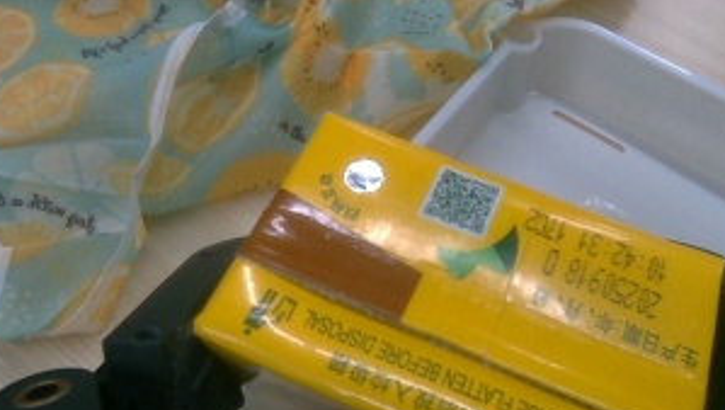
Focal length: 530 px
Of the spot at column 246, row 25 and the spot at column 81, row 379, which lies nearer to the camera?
The spot at column 81, row 379
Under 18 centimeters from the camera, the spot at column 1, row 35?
No
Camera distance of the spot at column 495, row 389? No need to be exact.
6 centimeters
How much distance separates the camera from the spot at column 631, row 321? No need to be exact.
7 centimeters
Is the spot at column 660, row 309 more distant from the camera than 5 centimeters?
Yes
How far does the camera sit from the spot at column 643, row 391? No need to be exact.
6 centimeters
